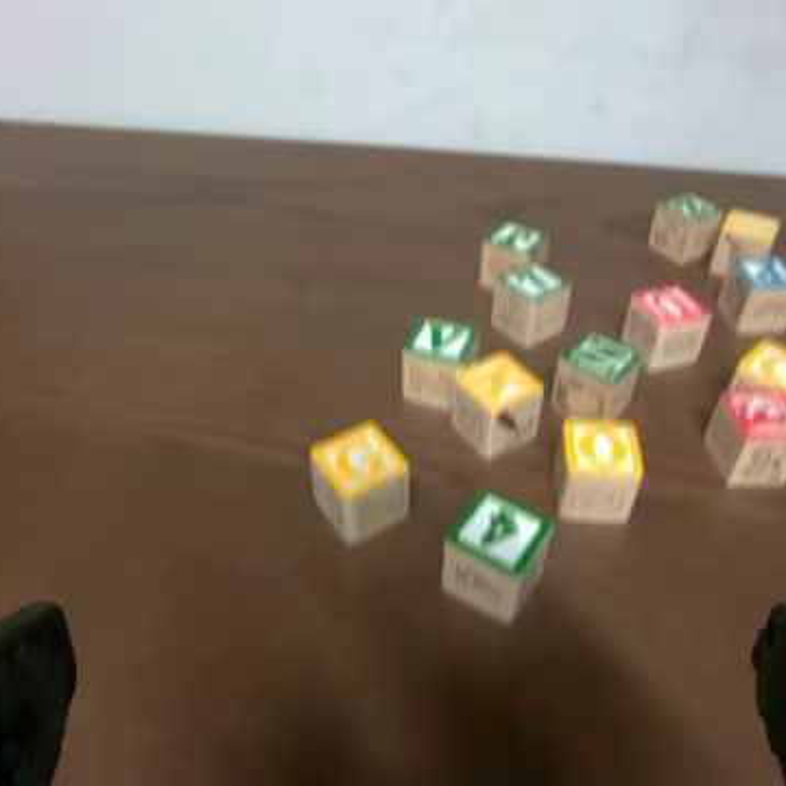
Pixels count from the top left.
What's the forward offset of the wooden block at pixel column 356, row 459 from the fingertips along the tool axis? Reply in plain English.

The wooden block at pixel column 356, row 459 is 0.170 m ahead.

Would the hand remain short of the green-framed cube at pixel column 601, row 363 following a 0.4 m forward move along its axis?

no

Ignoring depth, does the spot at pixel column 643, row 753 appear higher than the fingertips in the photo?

No.

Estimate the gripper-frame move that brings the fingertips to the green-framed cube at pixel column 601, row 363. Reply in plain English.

The gripper should go 0.088 m to the right, 0.058 m down and 0.227 m forward.

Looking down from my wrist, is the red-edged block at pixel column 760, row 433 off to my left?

no

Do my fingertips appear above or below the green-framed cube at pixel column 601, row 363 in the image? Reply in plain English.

In the image, the fingertips are below the green-framed cube at pixel column 601, row 363.

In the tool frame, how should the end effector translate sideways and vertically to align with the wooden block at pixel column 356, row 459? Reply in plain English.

In the end effector's frame, pointing the fingers straight at the wooden block at pixel column 356, row 459 calls for a shift of 0.020 m to the left and 0.075 m down.

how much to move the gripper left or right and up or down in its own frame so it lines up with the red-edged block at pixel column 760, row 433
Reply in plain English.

To center the red-edged block at pixel column 760, row 433 on the tool axis, the gripper moves 0.146 m to the right and 0.072 m down.

